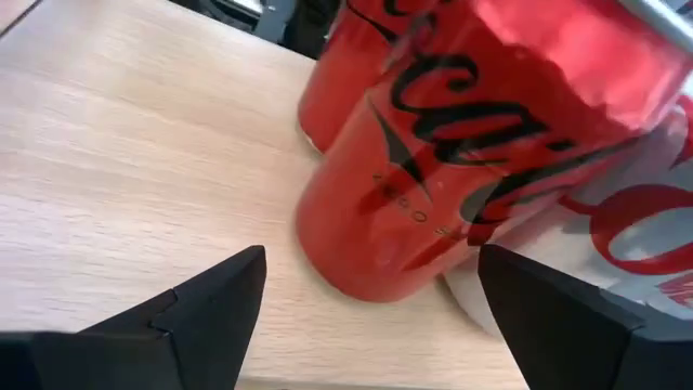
Operator: Give me the depth of the point at (219, 298).
A. 7.4cm
B. 16.1cm
Robot: A
Operator: Give me the depth of the red can located at (433, 163).
A. 5.1cm
B. 9.3cm
Robot: B
Operator: Give me the depth of the point at (142, 329).
A. 9.3cm
B. 5.7cm
Robot: B
